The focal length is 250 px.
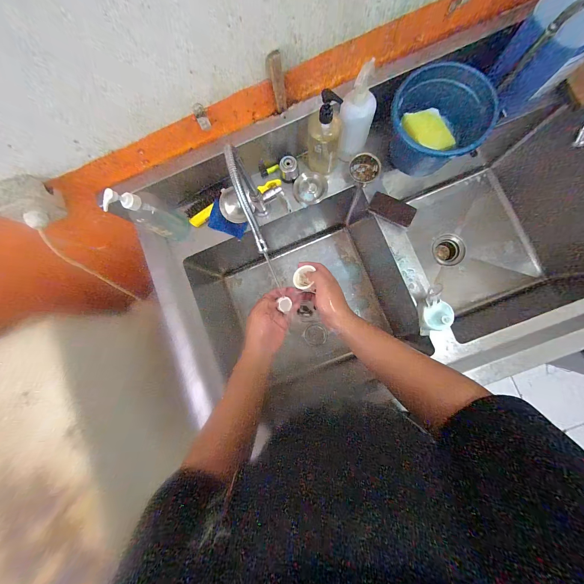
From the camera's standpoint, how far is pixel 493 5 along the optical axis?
0.485 m

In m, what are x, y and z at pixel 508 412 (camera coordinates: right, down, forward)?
(0.274, 0.153, 0.312)

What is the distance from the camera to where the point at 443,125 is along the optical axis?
540 millimetres

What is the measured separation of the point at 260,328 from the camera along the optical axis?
0.455 m

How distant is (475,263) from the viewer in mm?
858

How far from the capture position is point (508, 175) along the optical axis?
0.821 metres

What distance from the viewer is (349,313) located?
44.8cm

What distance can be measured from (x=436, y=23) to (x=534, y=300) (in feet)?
2.504

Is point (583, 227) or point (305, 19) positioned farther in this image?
point (583, 227)

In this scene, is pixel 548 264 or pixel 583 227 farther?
pixel 548 264

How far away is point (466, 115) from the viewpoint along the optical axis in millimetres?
523

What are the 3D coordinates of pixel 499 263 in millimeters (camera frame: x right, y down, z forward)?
(713, -97, 847)

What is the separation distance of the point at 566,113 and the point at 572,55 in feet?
1.022

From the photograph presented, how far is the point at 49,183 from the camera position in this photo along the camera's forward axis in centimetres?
48.3

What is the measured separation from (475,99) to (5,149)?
34.12 inches

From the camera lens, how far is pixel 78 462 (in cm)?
62.9

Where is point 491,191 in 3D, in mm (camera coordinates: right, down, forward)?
(693, -349, 854)

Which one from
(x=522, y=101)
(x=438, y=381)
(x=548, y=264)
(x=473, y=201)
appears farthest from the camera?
(x=473, y=201)

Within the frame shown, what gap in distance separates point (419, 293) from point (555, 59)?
471mm

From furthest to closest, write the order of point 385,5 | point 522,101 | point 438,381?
point 522,101
point 385,5
point 438,381

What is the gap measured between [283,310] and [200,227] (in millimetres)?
333

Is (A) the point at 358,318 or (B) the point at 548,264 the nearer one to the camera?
(A) the point at 358,318

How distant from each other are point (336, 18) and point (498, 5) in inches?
14.12
